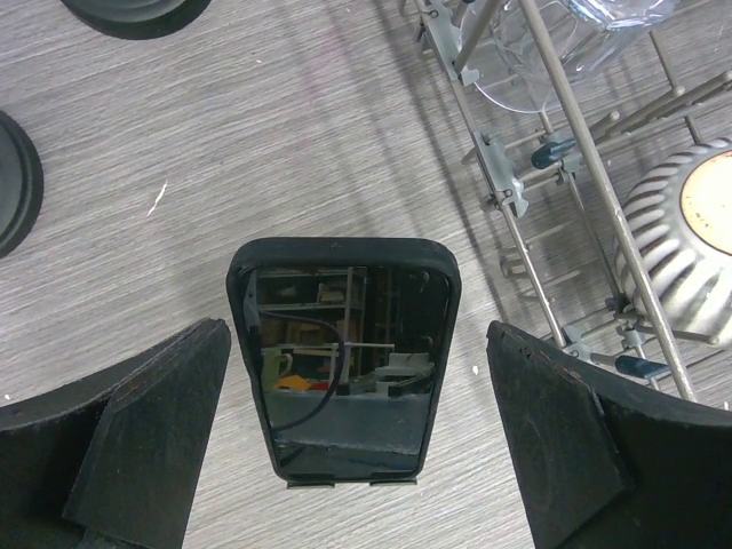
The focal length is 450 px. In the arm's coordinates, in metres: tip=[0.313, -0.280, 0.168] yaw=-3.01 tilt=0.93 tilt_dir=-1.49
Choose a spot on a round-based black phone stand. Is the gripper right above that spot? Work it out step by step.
Round-based black phone stand: at (21, 172)
Where the gripper would land: (355, 330)
Error right in the picture ≈ -0.200 m
Error up in the picture ≈ 0.089 m
Picture right, in the arm's axes = (cos(yaw), sin(yaw)) = (cos(-3.01), sin(-3.01)) = (-0.991, -0.131)
Picture up, in the arm's axes = (-sin(yaw), cos(yaw)) = (0.131, -0.991)
Move = error right × picture right + error up × picture up = -0.200 × (-0.991, -0.131) + 0.089 × (0.131, -0.991) = (0.210, -0.062) m
New position = tip + move = (0.313, -0.280) + (0.210, -0.062) = (0.523, -0.342) m
Distance to move = √(0.210² + (-0.062)²) = 0.219 m
Lined up (within 0.02 m)? 0.219 ≥ 0.02, so no
